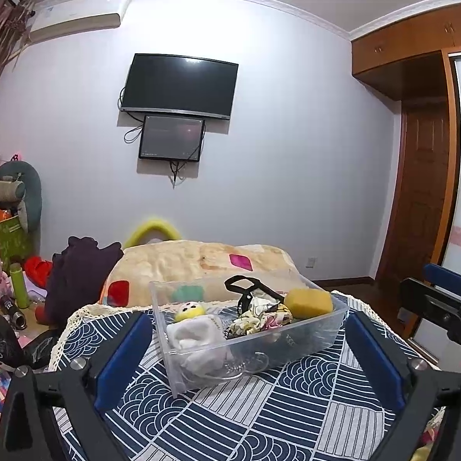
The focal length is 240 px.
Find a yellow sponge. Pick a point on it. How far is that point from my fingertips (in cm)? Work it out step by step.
Where the fingertips would meet: pixel (249, 309), depth ~ 13.1 cm
Yellow sponge: pixel (309, 302), depth ~ 29.5 cm
Forward = object depth - fingertip depth = 29.5 - 13.1 = 16.4 cm
Right of the fingertips ~ 7.8 cm
Down from the fingertips ~ 3.7 cm
Straight-line distance = sqrt(forward**2 + right**2 + down**2) = sqrt(16.4**2 + 7.8**2 + 3.7**2) = 18.5 cm
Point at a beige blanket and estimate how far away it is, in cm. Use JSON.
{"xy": [207, 263], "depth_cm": 80.5}
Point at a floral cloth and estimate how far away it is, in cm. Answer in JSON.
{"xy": [261, 320], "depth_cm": 26.4}
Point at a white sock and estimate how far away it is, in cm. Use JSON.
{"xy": [197, 337], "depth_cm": 24.6}
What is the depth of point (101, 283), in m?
0.635
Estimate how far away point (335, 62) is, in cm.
152.3
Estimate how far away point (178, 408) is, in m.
0.211
